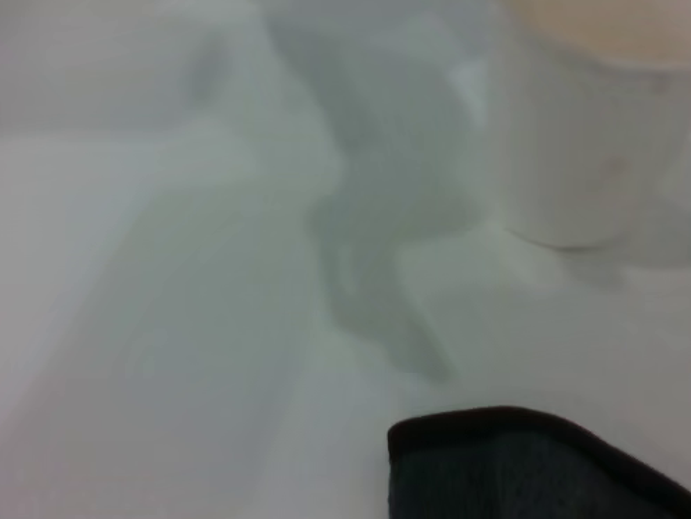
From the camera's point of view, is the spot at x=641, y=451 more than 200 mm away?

Yep

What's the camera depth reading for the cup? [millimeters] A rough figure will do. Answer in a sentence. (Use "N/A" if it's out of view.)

It's about 225 mm away.

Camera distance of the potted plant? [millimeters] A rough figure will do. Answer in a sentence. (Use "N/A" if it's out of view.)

N/A

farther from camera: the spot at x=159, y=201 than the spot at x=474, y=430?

Yep

